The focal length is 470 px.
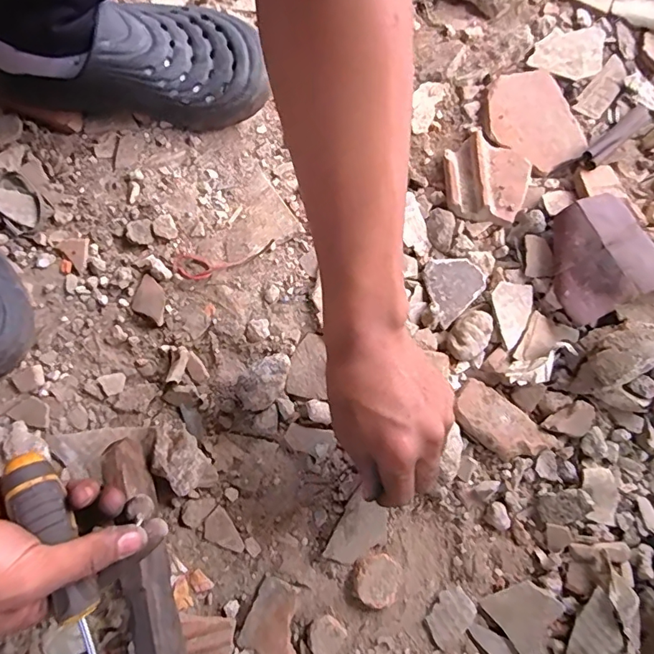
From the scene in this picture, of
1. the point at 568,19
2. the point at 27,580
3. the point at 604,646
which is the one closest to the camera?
the point at 27,580

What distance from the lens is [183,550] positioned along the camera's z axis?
0.39 m

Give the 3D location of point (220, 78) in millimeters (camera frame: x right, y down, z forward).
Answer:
(-99, -230, 434)

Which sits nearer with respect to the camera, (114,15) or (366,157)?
(366,157)

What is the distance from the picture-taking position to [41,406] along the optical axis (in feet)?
1.35

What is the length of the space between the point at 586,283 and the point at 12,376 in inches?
20.20

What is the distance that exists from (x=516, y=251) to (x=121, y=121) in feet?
1.36

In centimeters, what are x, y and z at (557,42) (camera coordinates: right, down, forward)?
(25.1, -31.0, 51.1)

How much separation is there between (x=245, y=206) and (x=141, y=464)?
0.829ft

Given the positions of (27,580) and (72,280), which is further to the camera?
(72,280)

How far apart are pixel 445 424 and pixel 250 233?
0.26 meters

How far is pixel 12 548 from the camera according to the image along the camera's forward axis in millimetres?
242

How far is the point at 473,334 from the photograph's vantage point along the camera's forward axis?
0.42m

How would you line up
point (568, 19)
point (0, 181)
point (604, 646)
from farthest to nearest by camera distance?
1. point (568, 19)
2. point (0, 181)
3. point (604, 646)

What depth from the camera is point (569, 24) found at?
520 millimetres

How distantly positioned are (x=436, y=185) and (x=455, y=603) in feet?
1.24

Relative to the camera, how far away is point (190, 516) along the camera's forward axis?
39.0 cm

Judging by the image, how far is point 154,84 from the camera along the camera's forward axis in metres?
0.42

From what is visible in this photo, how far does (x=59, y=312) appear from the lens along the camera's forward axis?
433 mm

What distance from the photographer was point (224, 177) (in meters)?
0.47

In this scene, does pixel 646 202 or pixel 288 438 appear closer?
pixel 288 438

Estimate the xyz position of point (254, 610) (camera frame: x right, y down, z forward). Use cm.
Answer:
(-5.8, 22.5, 37.4)
